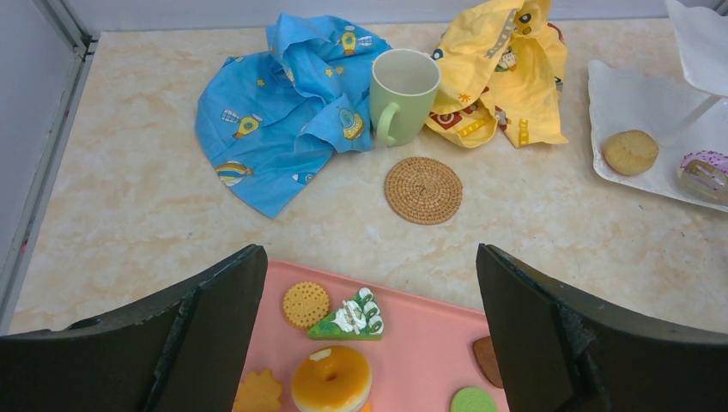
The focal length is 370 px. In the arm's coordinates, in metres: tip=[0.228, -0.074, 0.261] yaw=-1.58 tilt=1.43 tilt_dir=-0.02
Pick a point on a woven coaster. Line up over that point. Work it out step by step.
Woven coaster: pixel (423, 186)
Spot straight below the gripper: (352, 354)
Gap right in the image ≈ 0.084 m
Gap up in the image ≈ 0.207 m
Image right, in the arm's axes = (cos(yaw), sin(yaw)) = (cos(-1.58), sin(-1.58)) = (-0.009, -1.000)
Image up, in the arm's axes = (-sin(yaw), cos(yaw)) = (1.000, -0.009)
Move = gap right × image right + gap up × image up = 0.084 × (-0.009, -1.000) + 0.207 × (1.000, -0.009) = (0.206, -0.086) m
Goal = tip + move = (0.228, -0.074) + (0.206, -0.086) = (0.434, -0.160) m
Length of the move = √(0.206² + (-0.086)²) = 0.223 m
Lined up to begin with (within 0.02 m)? 0.223 ≥ 0.02, so no
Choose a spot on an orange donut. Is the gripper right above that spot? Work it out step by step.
Orange donut: pixel (332, 378)
Spot straight below the gripper: (352, 354)
Gap right in the image ≈ -0.017 m
Gap up in the image ≈ -0.019 m
Image right, in the arm's axes = (cos(yaw), sin(yaw)) = (cos(-1.58), sin(-1.58)) = (-0.009, -1.000)
Image up, in the arm's axes = (-sin(yaw), cos(yaw)) = (1.000, -0.009)
Move = gap right × image right + gap up × image up = -0.017 × (-0.009, -1.000) + (-0.019) × (1.000, -0.009) = (-0.019, 0.017) m
Goal = tip + move = (0.228, -0.074) + (-0.019, 0.017) = (0.209, -0.057) m
Length of the move = √((-0.019)² + 0.017²) = 0.025 m
Lined up (within 0.02 m)? 0.025 ≥ 0.02, so no
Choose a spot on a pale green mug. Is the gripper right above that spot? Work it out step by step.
Pale green mug: pixel (405, 70)
Spot straight below the gripper: (352, 354)
Gap right in the image ≈ 0.054 m
Gap up in the image ≈ 0.327 m
Image right, in the arm's axes = (cos(yaw), sin(yaw)) = (cos(-1.58), sin(-1.58)) = (-0.009, -1.000)
Image up, in the arm's axes = (-sin(yaw), cos(yaw)) = (1.000, -0.009)
Move = gap right × image right + gap up × image up = 0.054 × (-0.009, -1.000) + 0.327 × (1.000, -0.009) = (0.327, -0.057) m
Goal = tip + move = (0.228, -0.074) + (0.327, -0.057) = (0.555, -0.131) m
Length of the move = √(0.327² + (-0.057)²) = 0.332 m
Lined up (within 0.02 m)? 0.332 ≥ 0.02, so no
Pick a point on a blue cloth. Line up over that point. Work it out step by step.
Blue cloth: pixel (284, 99)
Spot straight below the gripper: (352, 354)
Gap right in the image ≈ -0.103 m
Gap up in the image ≈ 0.328 m
Image right, in the arm's axes = (cos(yaw), sin(yaw)) = (cos(-1.58), sin(-1.58)) = (-0.009, -1.000)
Image up, in the arm's axes = (-sin(yaw), cos(yaw)) = (1.000, -0.009)
Move = gap right × image right + gap up × image up = -0.103 × (-0.009, -1.000) + 0.328 × (1.000, -0.009) = (0.329, 0.100) m
Goal = tip + move = (0.228, -0.074) + (0.329, 0.100) = (0.557, 0.026) m
Length of the move = √(0.329² + 0.100²) = 0.344 m
Lined up to begin with (within 0.02 m)? 0.344 ≥ 0.02, so no
